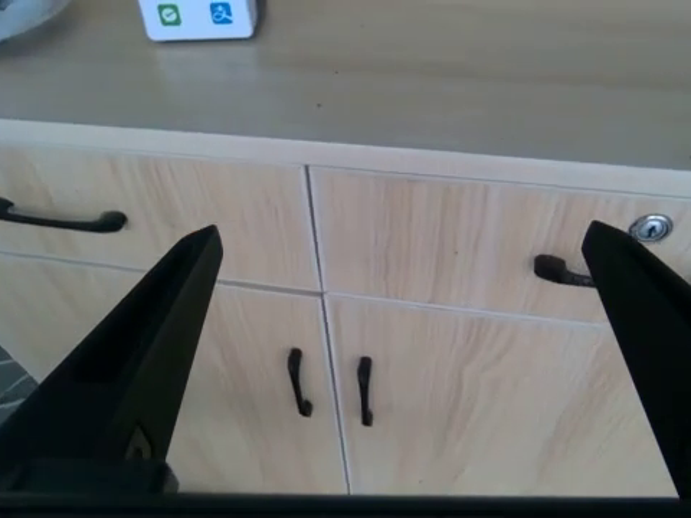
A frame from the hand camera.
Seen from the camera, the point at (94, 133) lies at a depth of 329mm.
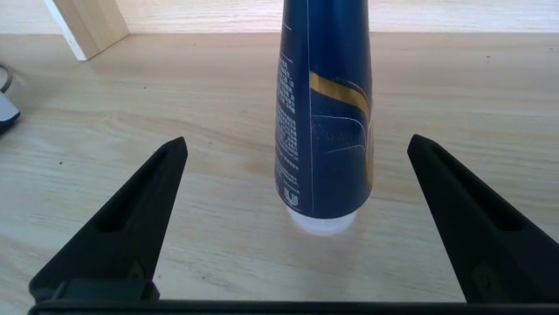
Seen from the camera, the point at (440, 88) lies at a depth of 280mm.
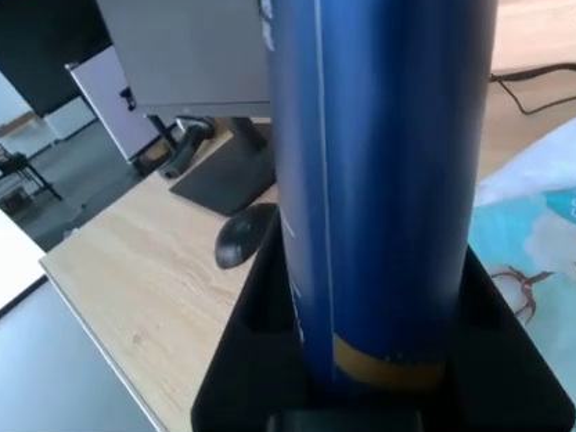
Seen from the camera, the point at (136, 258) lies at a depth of 572mm.
